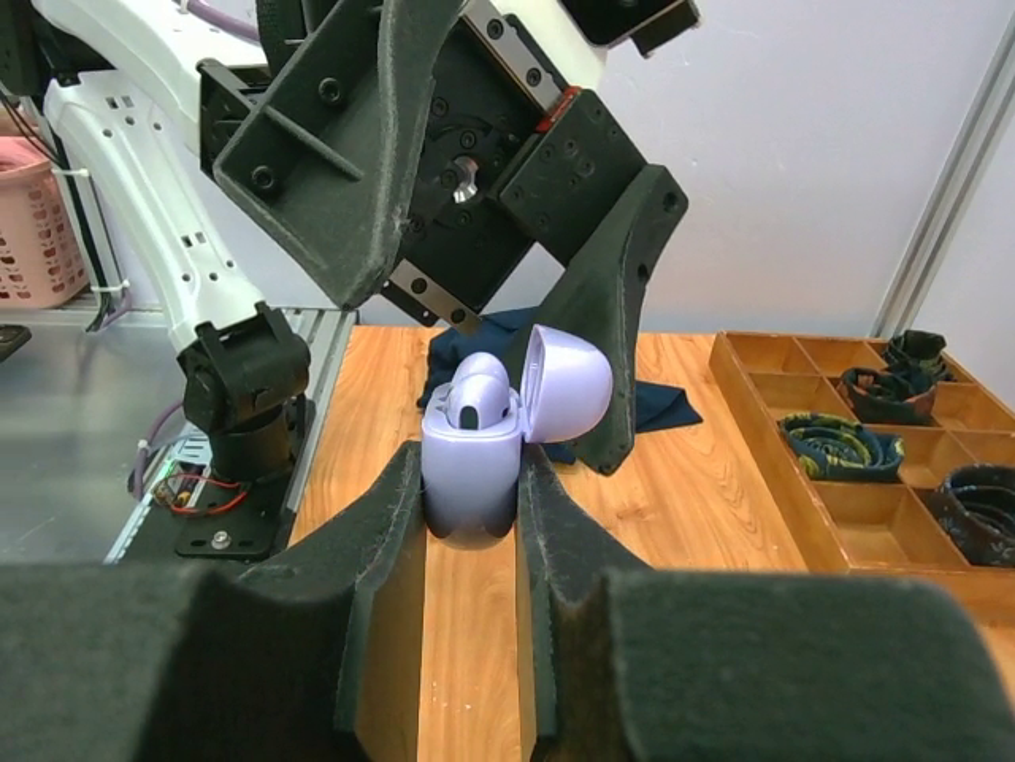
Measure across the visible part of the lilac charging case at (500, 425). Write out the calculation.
Real size ≈ 4.6 cm
Edge pixels: (426, 517), (573, 337)
Size in the image = √((573 − 426)² + (517 − 337)²) = 232 px
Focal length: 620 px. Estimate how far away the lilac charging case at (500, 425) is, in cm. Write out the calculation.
Distance = focal length × real size ÷ size in the image = 620 × 4.6 ÷ 232 = 12.3 cm
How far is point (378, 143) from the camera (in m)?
0.142
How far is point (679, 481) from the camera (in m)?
0.571
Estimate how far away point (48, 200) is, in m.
0.697
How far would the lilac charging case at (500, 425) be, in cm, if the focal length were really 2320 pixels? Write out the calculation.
Distance = focal length × real size ÷ size in the image = 2320 × 4.6 ÷ 232 = 46.0 cm
